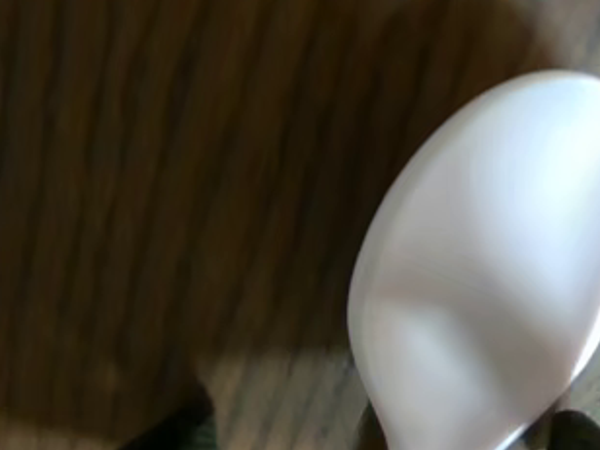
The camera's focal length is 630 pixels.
Q: How far off is the surface at [26, 125] from whoever took this picture?
Options: 4cm | 8cm
A: 8cm
Q: How much is the distance from the surface at [30, 400] to the surface at [98, 244]?
A: 3cm
Q: Which sits in front relative to the camera, the surface at [182, 84] or the surface at [30, 400]?
Options: the surface at [182, 84] | the surface at [30, 400]
A: the surface at [182, 84]
Q: Along the viewing direction, how far away is the surface at [550, 230]?
Options: 7cm | 4cm | 3cm | 11cm
A: 7cm
Q: So how far away from us is the surface at [482, 343] in this picture?
Options: 3cm | 8cm | 5cm
A: 8cm
Q: Could you estimate how far the surface at [349, 193] is from the camera?
Options: 8cm | 5cm
A: 8cm
Q: What's the distance from my viewpoint to the surface at [98, 244]?
Options: 40cm | 4cm | 18cm | 8cm
A: 8cm
